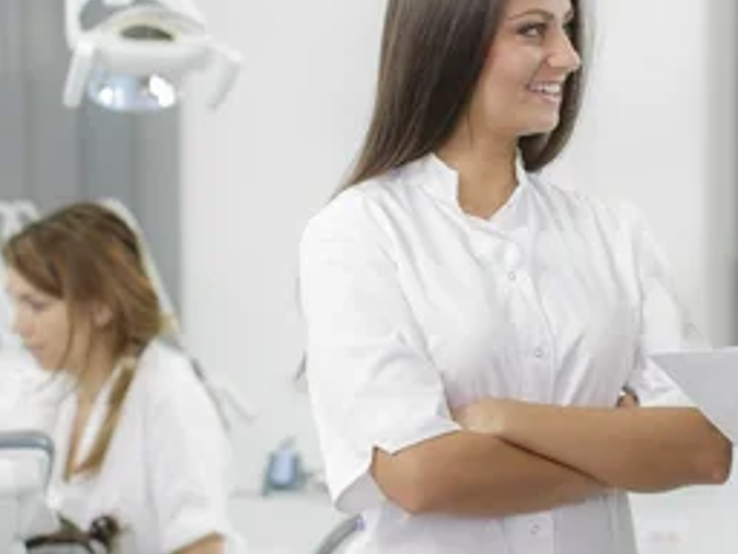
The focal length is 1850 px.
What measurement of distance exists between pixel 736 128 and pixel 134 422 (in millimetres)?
2037

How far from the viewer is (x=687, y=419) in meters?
1.56

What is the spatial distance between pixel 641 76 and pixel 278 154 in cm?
86

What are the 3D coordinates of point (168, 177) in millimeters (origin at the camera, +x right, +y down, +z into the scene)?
(-414, -206, 3875)

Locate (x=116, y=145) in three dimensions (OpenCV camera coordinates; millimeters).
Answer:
(-511, -266, 3804)

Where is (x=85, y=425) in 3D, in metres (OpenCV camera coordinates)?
(-0.40, 0.21, 2.61)

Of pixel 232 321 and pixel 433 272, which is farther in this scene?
pixel 232 321

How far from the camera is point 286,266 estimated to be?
3.98 metres

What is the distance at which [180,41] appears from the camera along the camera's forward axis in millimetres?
2742

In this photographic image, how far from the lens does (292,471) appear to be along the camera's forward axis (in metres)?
3.68

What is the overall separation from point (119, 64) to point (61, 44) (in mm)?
1097

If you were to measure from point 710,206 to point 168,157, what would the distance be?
1.26m

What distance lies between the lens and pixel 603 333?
1609 mm

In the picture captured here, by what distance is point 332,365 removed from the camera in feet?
5.05

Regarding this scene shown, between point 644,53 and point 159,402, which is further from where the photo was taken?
point 644,53

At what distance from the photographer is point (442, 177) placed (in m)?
1.62

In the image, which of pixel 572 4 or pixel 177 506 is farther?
pixel 177 506

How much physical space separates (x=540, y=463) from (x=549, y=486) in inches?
0.9

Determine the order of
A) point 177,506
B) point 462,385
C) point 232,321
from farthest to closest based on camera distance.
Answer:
point 232,321 → point 177,506 → point 462,385

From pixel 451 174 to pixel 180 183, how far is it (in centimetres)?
232

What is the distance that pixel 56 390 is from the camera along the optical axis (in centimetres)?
270

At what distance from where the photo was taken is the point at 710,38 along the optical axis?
4.23m

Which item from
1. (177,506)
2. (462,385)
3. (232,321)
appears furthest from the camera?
(232,321)
